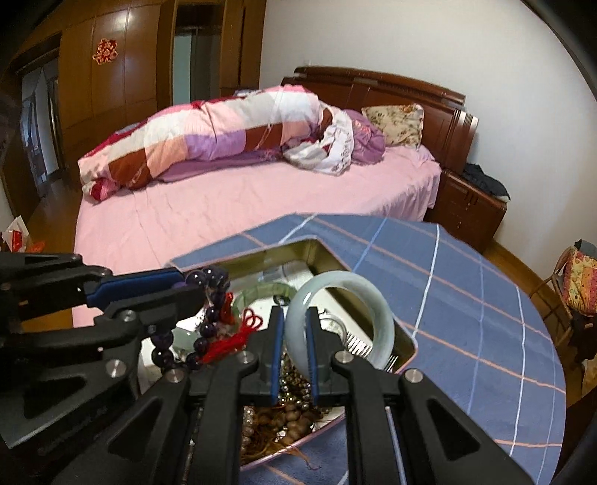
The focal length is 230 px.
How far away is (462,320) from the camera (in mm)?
204

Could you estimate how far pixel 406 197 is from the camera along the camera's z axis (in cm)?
91.2

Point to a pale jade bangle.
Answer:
(384,321)

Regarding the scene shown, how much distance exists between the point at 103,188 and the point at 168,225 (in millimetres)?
428

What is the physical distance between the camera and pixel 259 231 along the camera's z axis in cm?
28.9

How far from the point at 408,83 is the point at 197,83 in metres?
2.668

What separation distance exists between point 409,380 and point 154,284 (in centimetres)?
12.5

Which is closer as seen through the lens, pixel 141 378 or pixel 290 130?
pixel 141 378

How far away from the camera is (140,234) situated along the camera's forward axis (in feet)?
1.639

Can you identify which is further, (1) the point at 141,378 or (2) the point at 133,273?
(1) the point at 141,378

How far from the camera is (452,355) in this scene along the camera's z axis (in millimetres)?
176

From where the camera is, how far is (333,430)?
0.131 meters

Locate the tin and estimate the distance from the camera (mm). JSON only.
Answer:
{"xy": [328, 257], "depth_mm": 218}

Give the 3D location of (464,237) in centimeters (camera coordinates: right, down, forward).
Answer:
(120.4, -12.3, 125.6)

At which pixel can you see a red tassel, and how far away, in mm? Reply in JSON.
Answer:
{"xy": [231, 341], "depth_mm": 141}

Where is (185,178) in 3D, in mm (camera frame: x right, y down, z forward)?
(-390, -282, 747)

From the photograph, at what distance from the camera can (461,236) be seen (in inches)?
50.02

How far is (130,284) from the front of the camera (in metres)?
0.093

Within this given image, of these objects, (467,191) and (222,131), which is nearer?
(222,131)

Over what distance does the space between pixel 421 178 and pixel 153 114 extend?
8.722ft
